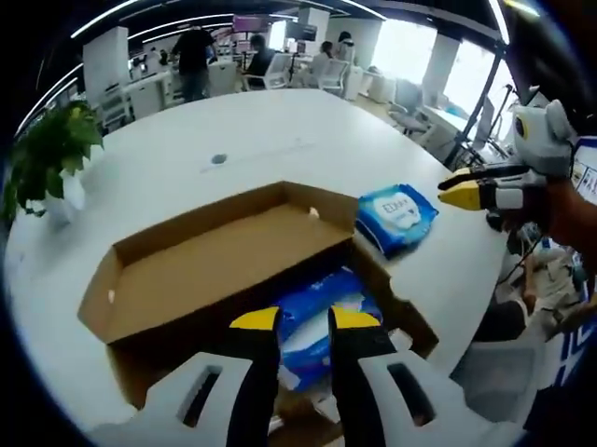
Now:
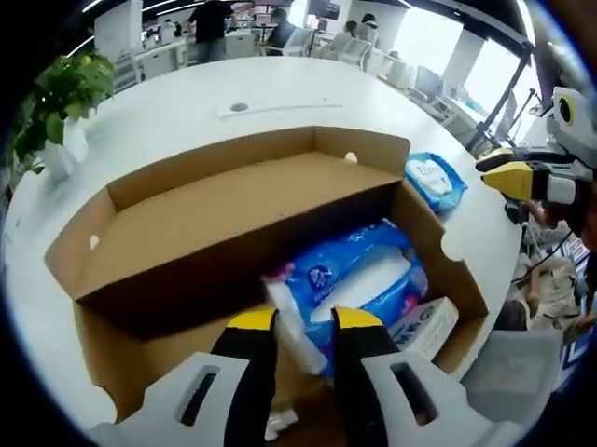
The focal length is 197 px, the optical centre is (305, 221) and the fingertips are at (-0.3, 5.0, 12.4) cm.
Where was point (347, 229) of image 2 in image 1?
[311, 279]
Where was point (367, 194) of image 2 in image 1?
[324, 252]
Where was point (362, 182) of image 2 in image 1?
[319, 242]
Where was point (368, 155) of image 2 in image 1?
[327, 212]
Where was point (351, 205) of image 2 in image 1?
[311, 262]
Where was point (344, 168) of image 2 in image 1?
[308, 224]
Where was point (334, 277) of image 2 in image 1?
[296, 320]
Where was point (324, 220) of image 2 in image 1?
[289, 275]
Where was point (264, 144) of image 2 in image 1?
[241, 204]
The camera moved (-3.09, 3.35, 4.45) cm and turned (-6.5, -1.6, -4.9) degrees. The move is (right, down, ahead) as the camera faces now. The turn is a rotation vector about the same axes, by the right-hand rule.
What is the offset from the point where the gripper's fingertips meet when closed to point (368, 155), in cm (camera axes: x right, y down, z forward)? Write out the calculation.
Same point in image 1: (327, 212)
Lens distortion: too large to triangulate
Estimated depth ≈ 19.5 cm
Right of the camera ≈ 6.8 cm
Down from the camera ≈ -7.2 cm
From the fingertips = (right, down, depth) - fingertips = (6.8, -7.2, 19.5) - (-0.3, 5.0, 12.4) = (7.1, -12.2, 7.1) cm
Would the fingertips close on that exact spot? no
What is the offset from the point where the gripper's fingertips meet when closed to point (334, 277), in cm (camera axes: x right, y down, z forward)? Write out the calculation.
Same point in image 1: (296, 320)
Lens distortion: too large to triangulate
Estimated depth ≈ 13.7 cm
Right of the camera ≈ 2.1 cm
Down from the camera ≈ 4.1 cm
From the fingertips = (right, down, depth) - fingertips = (2.1, 4.1, 13.7) - (-0.3, 5.0, 12.4) = (2.4, -0.9, 1.3) cm
Would the fingertips close on that exact spot? maybe
